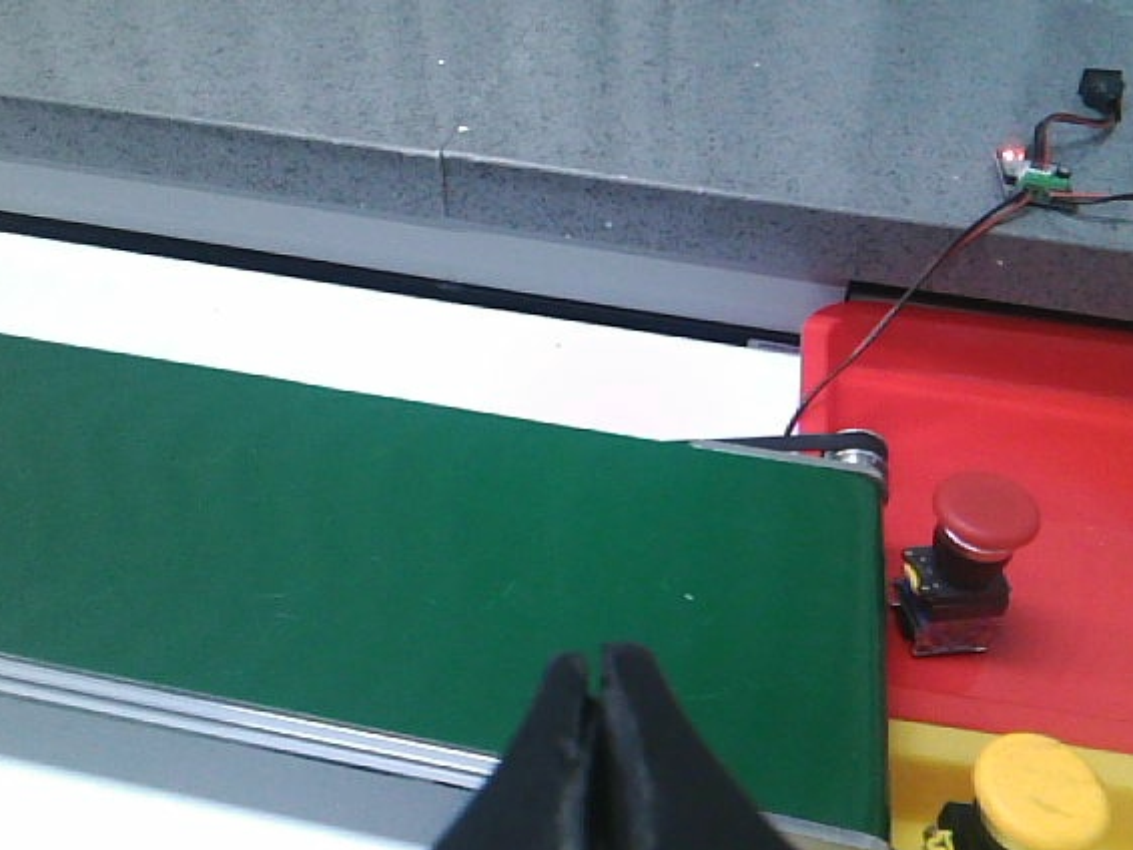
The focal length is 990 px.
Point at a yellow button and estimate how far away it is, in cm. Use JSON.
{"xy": [1043, 802], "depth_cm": 28.5}
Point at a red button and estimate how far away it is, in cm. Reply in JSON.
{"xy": [989, 516], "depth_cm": 36.7}
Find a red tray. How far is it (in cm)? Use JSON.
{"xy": [1109, 421], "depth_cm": 52.3}
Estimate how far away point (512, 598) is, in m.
0.34
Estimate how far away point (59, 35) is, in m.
0.60
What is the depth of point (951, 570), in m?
0.39
